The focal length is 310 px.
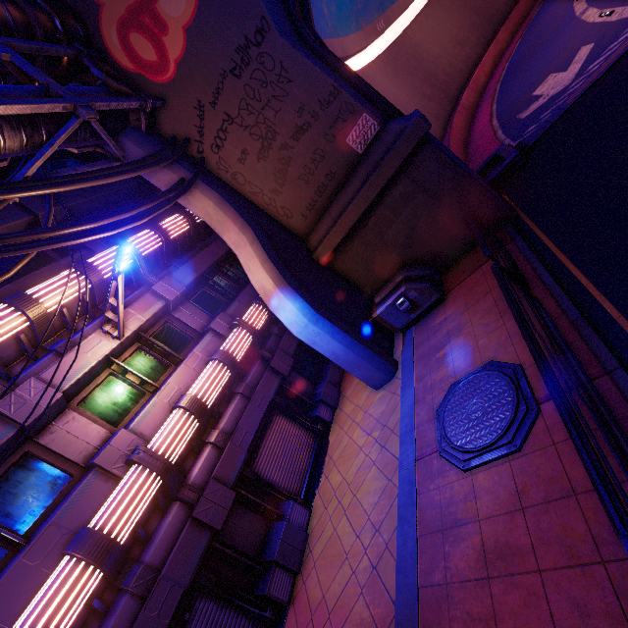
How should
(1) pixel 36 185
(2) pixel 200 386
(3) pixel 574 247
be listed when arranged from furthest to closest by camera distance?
(2) pixel 200 386, (3) pixel 574 247, (1) pixel 36 185

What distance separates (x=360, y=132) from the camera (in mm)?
9453

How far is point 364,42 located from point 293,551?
25791mm

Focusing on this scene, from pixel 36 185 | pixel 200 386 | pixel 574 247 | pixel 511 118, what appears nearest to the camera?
pixel 36 185

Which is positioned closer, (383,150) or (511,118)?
(383,150)

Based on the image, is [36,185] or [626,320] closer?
[626,320]

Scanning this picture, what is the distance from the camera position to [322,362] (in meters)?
13.6

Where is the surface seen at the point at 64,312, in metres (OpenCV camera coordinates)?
(-6.60, -0.04, 8.30)

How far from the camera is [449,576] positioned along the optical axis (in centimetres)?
455

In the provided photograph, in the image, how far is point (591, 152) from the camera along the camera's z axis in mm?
8070

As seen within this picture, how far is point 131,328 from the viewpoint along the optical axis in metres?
9.27

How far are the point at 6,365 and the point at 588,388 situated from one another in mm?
11459

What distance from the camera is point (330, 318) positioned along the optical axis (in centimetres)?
918

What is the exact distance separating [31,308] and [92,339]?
147cm

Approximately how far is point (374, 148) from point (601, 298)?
23.0 feet

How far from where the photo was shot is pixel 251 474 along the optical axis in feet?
28.8

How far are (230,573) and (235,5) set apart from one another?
14.5 m

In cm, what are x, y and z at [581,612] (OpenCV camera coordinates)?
(274, 306, 322)

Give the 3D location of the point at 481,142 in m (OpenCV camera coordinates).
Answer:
(8.77, -8.97, 16.45)

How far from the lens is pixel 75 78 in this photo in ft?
34.8

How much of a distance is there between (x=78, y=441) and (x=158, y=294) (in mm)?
4825

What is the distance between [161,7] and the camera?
8.91 metres
